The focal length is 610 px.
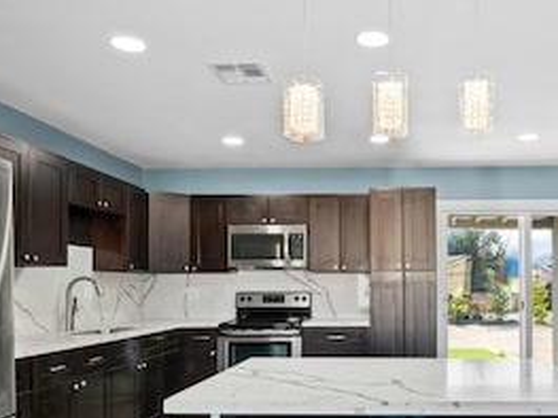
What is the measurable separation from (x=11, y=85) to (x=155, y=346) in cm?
220

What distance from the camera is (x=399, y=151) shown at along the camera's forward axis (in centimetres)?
537

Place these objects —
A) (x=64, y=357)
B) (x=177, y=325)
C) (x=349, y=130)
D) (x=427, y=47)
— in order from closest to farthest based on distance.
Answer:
(x=427, y=47), (x=64, y=357), (x=349, y=130), (x=177, y=325)

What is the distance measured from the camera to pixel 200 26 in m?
3.04

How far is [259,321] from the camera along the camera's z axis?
5.92 m

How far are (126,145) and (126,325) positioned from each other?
163cm

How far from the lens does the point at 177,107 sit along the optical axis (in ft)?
14.3

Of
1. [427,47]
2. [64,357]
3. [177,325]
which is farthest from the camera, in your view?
[177,325]

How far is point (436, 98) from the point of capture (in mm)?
3871

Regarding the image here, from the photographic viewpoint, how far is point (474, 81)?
216cm

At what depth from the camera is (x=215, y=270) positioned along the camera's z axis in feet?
20.0

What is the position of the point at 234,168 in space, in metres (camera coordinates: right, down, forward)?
(-0.39, -0.38, 6.37)

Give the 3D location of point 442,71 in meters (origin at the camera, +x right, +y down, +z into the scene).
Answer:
(0.92, -0.76, 3.39)

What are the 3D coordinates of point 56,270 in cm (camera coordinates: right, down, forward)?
(-164, 50, 502)

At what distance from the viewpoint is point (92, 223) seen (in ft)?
18.1

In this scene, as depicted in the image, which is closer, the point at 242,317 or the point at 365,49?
the point at 365,49

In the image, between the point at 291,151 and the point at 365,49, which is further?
the point at 291,151

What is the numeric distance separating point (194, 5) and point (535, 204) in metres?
4.16

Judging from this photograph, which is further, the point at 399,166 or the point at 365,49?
the point at 399,166

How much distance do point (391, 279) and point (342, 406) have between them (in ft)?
12.4

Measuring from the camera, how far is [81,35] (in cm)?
323

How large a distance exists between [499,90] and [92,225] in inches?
139

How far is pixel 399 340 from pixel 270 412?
3775mm
